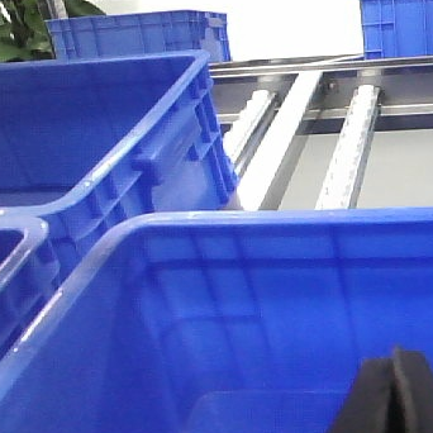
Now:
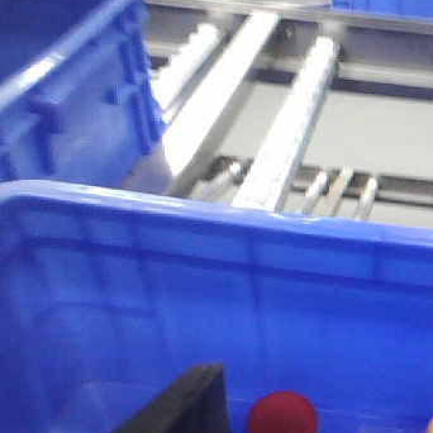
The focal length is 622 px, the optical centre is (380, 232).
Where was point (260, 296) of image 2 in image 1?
[347, 287]
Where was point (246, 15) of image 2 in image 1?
[292, 75]
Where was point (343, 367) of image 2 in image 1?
[428, 346]
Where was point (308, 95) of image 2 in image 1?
[357, 134]
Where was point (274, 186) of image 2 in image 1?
hidden
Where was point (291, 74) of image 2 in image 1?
[338, 120]
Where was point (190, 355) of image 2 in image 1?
[292, 353]
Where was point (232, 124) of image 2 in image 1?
[292, 170]
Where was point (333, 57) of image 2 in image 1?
[374, 99]
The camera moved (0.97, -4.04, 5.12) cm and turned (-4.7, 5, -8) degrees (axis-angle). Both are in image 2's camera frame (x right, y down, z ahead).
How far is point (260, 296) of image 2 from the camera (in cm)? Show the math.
Same point in image 1: (347, 287)
Lens distortion: small
With the camera's turn undone = (347, 287) rotated by (4.7, -5, 8) degrees = (289, 227)
Parallax in y = 227 - 296 = -69 px
Pixels from centre = 227 - 232 = -5 px
Depth = (focal length · move down - pixels from centre · move ahead) / parallax = (622 · (-4.04) - (-5) · 5.12) / (-69) = (-2512.88 - (-25.6)) / (-69) = -2487.28 / (-69) = 36.0 cm
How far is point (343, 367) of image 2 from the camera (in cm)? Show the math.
Same point in image 1: (428, 346)
Lens distortion: small
With the camera's turn undone = (428, 346) rotated by (4.7, -5, 8) degrees = (361, 296)
Parallax in y = 296 - 367 = -71 px
Pixels from centre = 296 - 232 = 64 px
Depth = (focal length · move down - pixels from centre · move ahead) / parallax = (622 · (-4.04) - 64 · 5.12) / (-71) = (-2512.88 - 327.68) / (-71) = -2840.56 / (-71) = 40.0 cm
